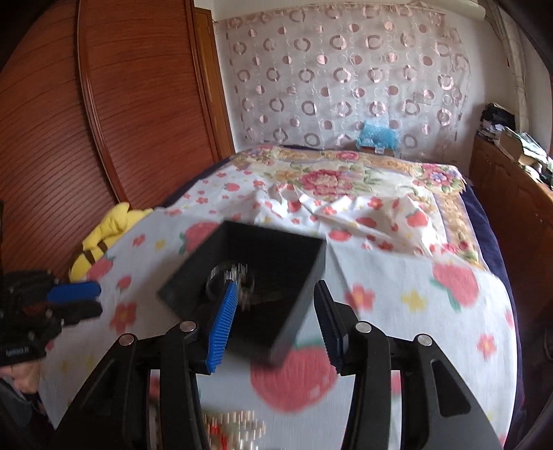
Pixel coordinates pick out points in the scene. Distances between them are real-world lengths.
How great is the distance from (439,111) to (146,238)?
2099 mm

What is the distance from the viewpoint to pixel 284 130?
1.95 metres

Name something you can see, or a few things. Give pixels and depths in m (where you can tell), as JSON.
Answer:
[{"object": "box", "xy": [249, 287], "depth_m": 0.233}, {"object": "wooden headboard", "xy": [104, 121]}, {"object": "bracelet", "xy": [228, 277]}]

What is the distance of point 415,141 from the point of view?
1455 mm

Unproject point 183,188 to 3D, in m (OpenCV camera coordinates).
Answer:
(-0.481, -0.234, 1.022)

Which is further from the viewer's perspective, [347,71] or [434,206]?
[347,71]

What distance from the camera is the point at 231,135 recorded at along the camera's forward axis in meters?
2.17

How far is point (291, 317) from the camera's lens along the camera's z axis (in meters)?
0.15

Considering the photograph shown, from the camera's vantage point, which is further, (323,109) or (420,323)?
(323,109)

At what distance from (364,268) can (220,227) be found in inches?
7.07

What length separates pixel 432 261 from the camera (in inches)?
8.80

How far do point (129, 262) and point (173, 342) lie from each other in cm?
32.2

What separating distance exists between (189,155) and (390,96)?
1.66 meters

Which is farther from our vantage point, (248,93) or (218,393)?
(248,93)

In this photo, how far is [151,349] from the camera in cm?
6.3

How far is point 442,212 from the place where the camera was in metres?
0.71

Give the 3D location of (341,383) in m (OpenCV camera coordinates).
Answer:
(0.057, 0.130, 0.145)

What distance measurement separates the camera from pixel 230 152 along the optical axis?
2173 mm
